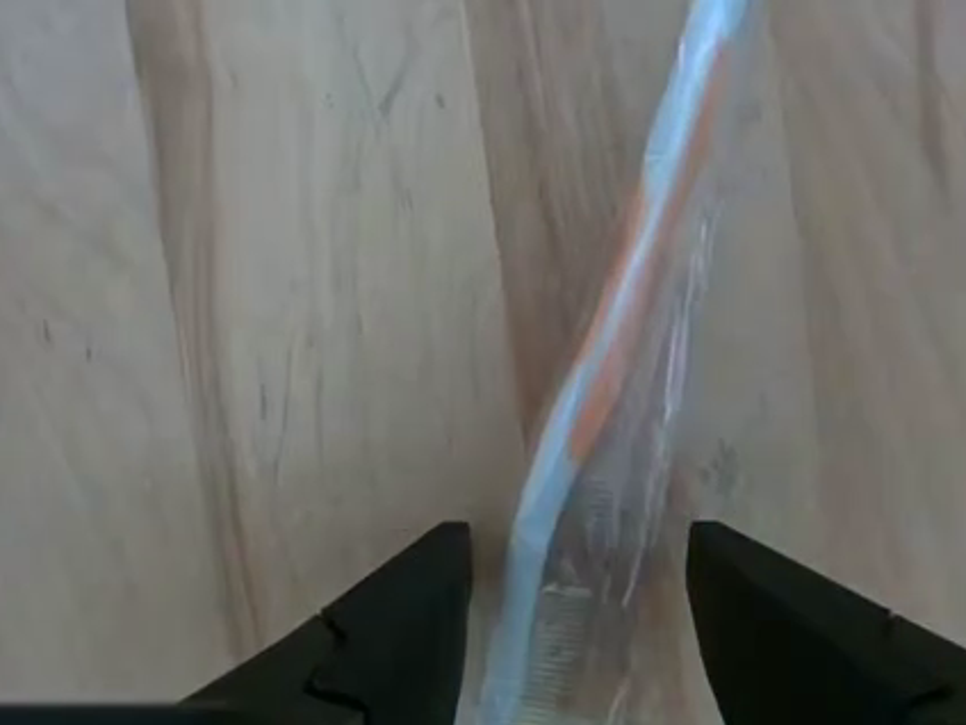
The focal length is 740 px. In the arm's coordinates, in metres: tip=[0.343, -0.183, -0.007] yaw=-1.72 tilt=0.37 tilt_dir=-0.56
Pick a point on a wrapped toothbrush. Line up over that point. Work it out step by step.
Wrapped toothbrush: pixel (602, 434)
Spot straight below the gripper: (572, 546)
Offset right in the picture ≈ 0.004 m
Offset up in the picture ≈ 0.017 m
Picture right, in the arm's axes = (cos(yaw), sin(yaw)) = (cos(-1.72), sin(-1.72)) = (-0.149, -0.989)
Picture up, in the arm's axes = (-sin(yaw), cos(yaw)) = (0.989, -0.149)
Move = offset right × picture right + offset up × picture up = 0.004 × (-0.149, -0.989) + 0.017 × (0.989, -0.149) = (0.016, -0.006) m
Goal = tip + move = (0.343, -0.183) + (0.016, -0.006) = (0.359, -0.189) m
Distance to move = √(0.016² + (-0.006)²) = 0.017 m
Already lined up (within 0.02 m)? 0.017 < 0.02, so yes
